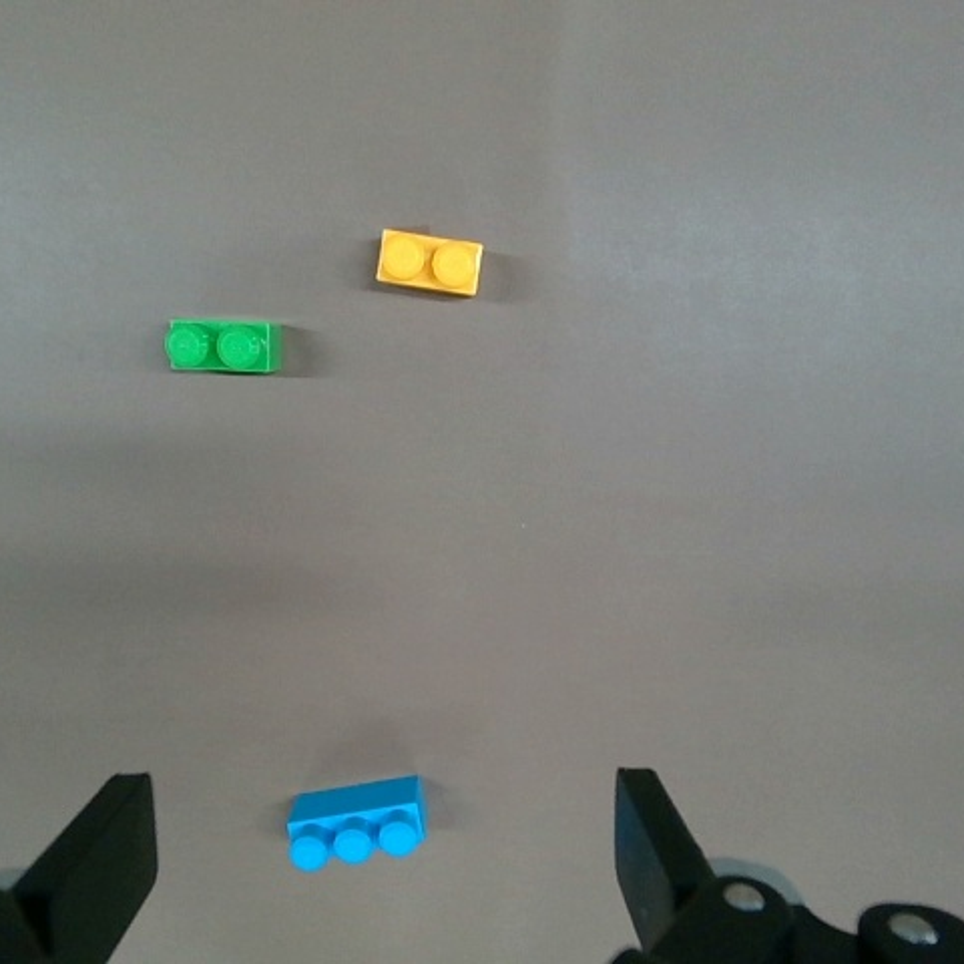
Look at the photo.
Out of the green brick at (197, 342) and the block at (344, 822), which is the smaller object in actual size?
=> The green brick
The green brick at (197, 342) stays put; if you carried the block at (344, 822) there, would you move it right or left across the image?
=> Left
